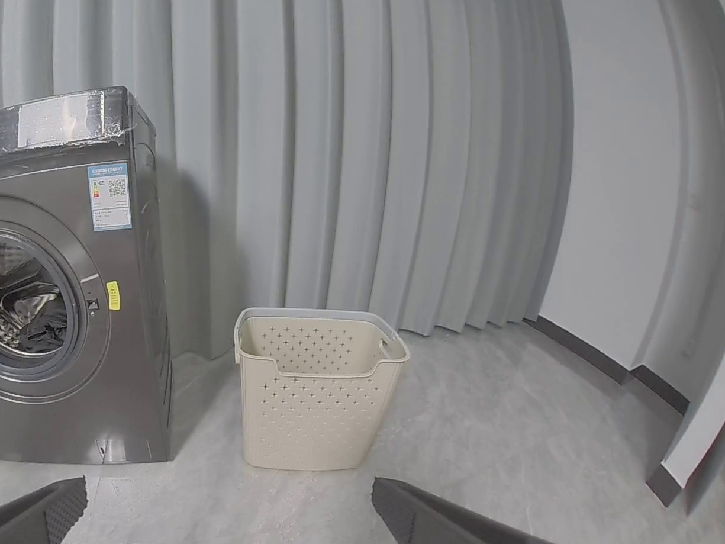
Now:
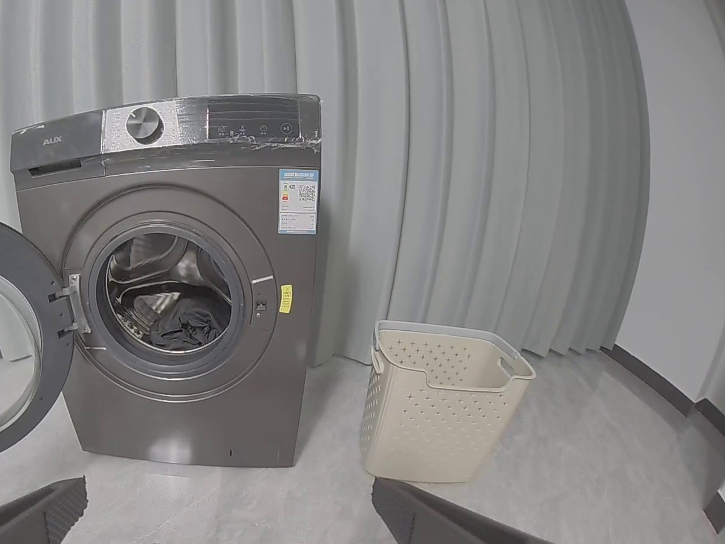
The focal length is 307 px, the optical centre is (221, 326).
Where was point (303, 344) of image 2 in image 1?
[148, 338]
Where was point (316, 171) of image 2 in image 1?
[134, 165]
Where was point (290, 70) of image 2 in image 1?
[164, 60]
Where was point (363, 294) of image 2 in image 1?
[254, 281]
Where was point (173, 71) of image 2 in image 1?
[50, 71]
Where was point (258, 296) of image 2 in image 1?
[88, 295]
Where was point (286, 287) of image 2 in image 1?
[112, 284]
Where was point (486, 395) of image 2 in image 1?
[353, 381]
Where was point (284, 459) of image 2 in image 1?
[158, 454]
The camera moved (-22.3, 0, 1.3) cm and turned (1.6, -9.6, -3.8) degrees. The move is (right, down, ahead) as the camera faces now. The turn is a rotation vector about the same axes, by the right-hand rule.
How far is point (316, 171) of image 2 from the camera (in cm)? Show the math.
Match in image 1: (134, 165)
Lens distortion: too large to triangulate
Depth by eye ≈ 47.4 cm
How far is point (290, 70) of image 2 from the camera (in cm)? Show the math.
Match in image 1: (164, 60)
Lens distortion: too large to triangulate
Depth by eye ≈ 83.4 cm
